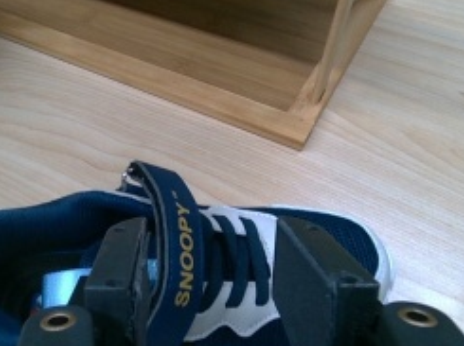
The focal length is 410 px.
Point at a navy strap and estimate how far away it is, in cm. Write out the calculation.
Location: (178, 227)
Edges: (161, 168), (180, 345)
Size in pixels = sqrt((180 - 161)^2 + (345 - 168)^2) = 178 px
Actual size ≈ 7.2 cm
Distance = focal length * actual size / size in pixels = 410 * 7.2 / 178 = 16.6 cm
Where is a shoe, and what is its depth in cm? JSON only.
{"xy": [0, 252], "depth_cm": 17.7}
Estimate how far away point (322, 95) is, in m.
0.29
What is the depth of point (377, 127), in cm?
28.8
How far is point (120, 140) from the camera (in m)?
0.30
